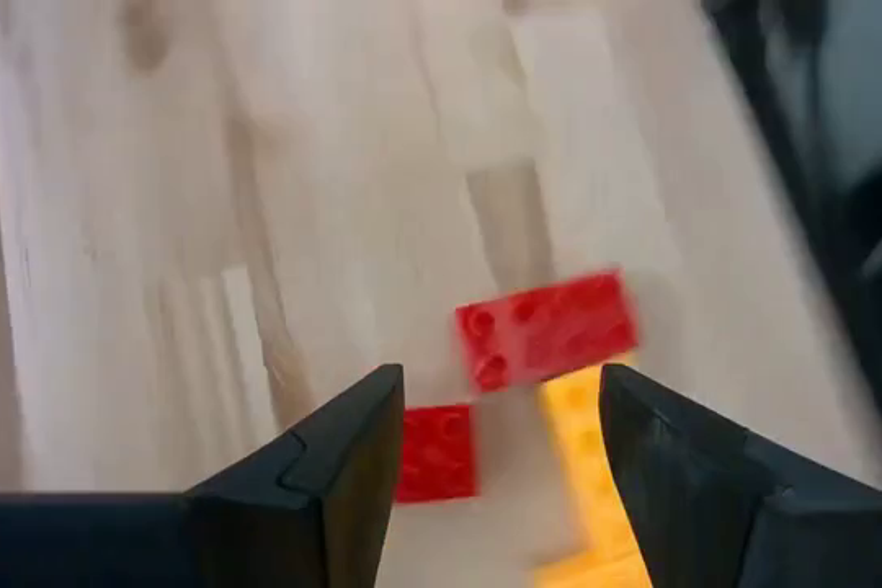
### How far does the hand have to reach forward to get level with the red block at pixel (546,327)?
About 8.0 centimetres.

### How far is the red block at pixel (546,327) laterally from where the fingertips are?
Right: 2.1 centimetres.

